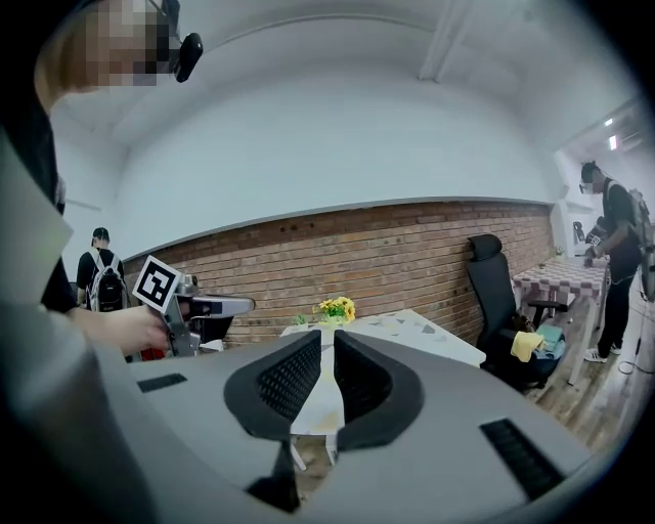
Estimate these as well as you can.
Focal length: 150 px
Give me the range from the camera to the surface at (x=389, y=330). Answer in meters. approx. 0.685 m
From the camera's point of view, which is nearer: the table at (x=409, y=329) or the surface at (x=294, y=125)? the table at (x=409, y=329)
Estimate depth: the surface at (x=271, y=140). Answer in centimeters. approx. 83.3 cm
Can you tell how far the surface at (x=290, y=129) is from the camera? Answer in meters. approx. 0.833 m
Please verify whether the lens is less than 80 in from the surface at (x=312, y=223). yep
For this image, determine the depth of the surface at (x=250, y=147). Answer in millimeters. approx. 835 mm
